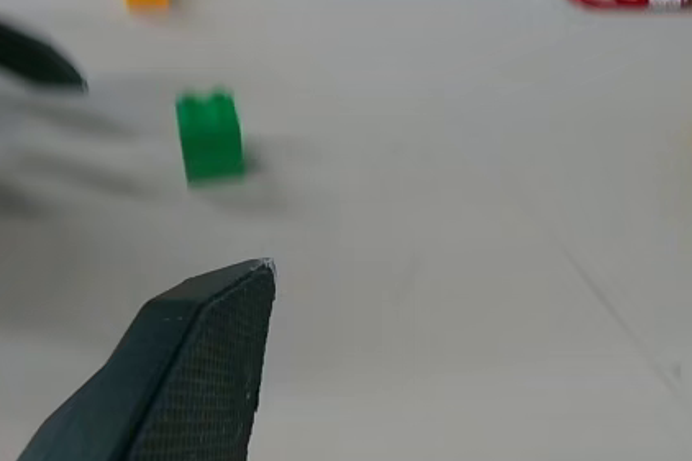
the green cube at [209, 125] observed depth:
13 in
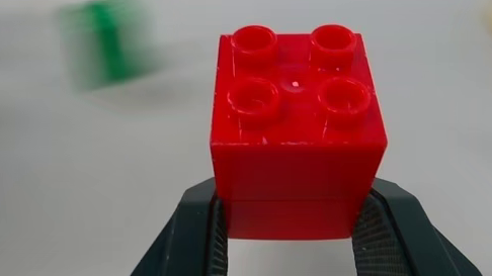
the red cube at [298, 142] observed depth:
3 in
